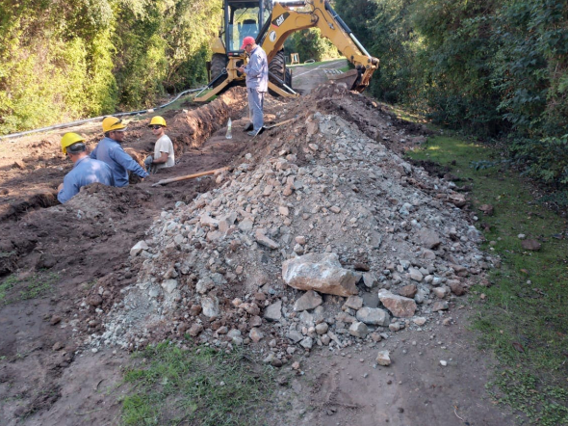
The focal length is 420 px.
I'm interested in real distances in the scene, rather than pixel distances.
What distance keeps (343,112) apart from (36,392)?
705 cm

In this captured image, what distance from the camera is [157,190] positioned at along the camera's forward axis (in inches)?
267

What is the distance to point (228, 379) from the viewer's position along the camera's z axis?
3.07 m

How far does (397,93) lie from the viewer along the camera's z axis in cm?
1592

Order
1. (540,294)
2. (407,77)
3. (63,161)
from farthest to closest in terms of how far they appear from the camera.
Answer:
(407,77), (63,161), (540,294)

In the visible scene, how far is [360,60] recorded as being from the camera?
10230 millimetres

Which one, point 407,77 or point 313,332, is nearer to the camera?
point 313,332

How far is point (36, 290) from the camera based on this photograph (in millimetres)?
4154

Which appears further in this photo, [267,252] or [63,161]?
[63,161]

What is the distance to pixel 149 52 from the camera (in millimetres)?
16860

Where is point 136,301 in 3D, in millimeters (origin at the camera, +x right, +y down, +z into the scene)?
(-1361, 812, 3832)

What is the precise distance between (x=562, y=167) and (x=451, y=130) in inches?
189

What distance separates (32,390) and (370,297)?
2.76 meters

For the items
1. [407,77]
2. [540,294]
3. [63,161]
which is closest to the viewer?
[540,294]

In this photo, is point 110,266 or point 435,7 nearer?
point 110,266

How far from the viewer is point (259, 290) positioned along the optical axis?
3.81m

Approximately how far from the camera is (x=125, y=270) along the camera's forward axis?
13.9 ft

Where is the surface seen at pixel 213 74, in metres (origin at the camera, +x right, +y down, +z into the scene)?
(-2.51, -4.90, 14.78)

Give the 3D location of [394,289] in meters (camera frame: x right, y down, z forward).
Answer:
(1.00, 0.70, 3.79)

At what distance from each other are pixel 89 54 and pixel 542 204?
44.3ft

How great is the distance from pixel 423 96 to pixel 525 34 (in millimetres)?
5412

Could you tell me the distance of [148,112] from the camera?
1436 cm

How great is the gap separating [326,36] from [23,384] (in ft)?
33.3
